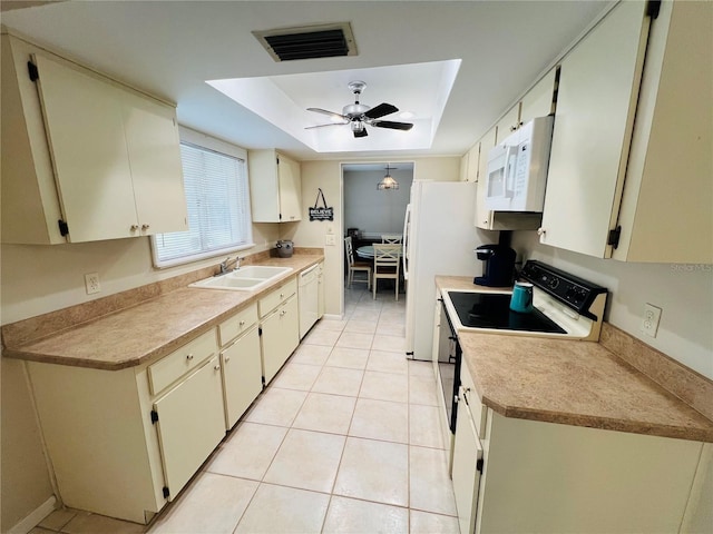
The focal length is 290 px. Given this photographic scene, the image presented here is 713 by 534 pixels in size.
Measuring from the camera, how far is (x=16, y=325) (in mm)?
1250

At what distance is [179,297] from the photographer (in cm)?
196

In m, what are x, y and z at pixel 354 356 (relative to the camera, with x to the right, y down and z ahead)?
(-0.02, 0.91, 2.93)

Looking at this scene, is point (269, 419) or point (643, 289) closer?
point (643, 289)

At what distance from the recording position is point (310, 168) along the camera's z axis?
374 centimetres

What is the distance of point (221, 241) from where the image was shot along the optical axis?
9.25 feet

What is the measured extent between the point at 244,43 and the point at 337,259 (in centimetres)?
280

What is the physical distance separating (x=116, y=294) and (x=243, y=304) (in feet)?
2.31

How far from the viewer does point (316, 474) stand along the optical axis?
1627 mm

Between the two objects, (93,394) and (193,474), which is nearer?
(93,394)

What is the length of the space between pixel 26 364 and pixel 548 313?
101 inches

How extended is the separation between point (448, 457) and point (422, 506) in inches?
12.1

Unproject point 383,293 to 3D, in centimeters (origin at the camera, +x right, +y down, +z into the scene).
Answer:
(49, 47, 518)

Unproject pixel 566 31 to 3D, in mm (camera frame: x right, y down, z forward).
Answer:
(783, -878, 1072)

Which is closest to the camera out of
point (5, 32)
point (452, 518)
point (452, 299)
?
point (5, 32)

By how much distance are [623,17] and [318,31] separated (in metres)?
0.98

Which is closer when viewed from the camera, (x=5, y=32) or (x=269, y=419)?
(x=5, y=32)

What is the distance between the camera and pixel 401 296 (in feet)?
16.4

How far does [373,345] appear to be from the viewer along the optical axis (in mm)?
3188

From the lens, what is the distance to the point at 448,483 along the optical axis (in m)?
1.58

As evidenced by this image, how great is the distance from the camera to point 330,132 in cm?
328

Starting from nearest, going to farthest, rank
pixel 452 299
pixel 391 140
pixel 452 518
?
pixel 452 518 < pixel 452 299 < pixel 391 140

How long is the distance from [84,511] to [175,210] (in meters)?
1.61
